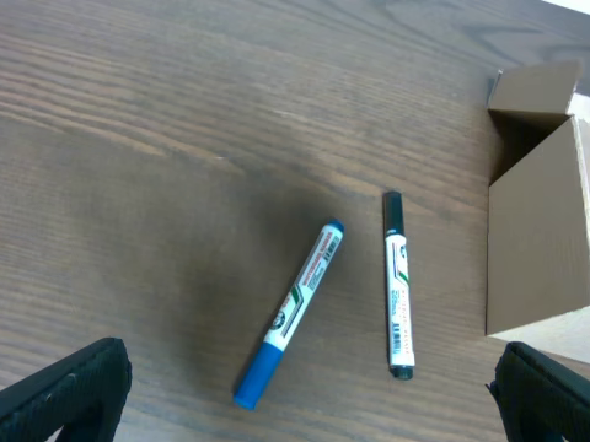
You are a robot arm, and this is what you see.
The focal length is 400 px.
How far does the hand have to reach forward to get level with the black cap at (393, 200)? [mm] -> 222mm.
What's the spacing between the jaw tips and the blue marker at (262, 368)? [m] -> 0.163m.
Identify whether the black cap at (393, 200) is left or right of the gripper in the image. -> Right.
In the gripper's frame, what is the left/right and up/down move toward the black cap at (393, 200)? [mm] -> Right 67mm and down 53mm.
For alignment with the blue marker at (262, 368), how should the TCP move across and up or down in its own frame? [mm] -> Left 29mm and down 117mm.
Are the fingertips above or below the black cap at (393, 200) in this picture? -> Below.
